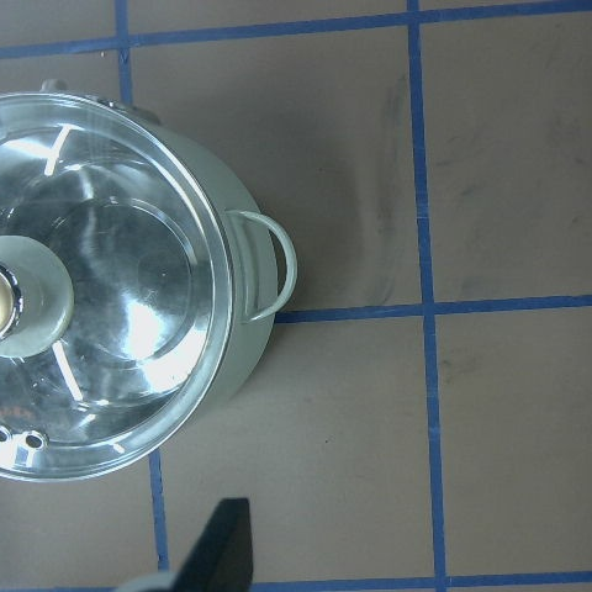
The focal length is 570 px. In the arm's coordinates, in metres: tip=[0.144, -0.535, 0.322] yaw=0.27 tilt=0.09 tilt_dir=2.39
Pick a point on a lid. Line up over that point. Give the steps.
Lid: pixel (107, 286)
Going straight down, the gripper lands at: (412, 358)
Gap right in the image: about -0.226 m
Gap up in the image: about 0.066 m
Image right, in the arm's axes = (cos(yaw), sin(yaw)) = (cos(0.27), sin(0.27)) = (0.964, 0.267)
Image up, in the arm's axes = (-sin(yaw), cos(yaw)) = (-0.267, 0.964)
Move = gap right * image right + gap up * image up = -0.226 * (0.964, 0.267) + 0.066 * (-0.267, 0.964) = (-0.235, 0.003) m
New position = tip + move = (0.144, -0.535) + (-0.235, 0.003) = (-0.091, -0.532) m
Length of the move = sqrt((-0.235)^2 + 0.003^2) = 0.235 m
Already lined up (within 0.02 m)? 0.235 >= 0.02, so no
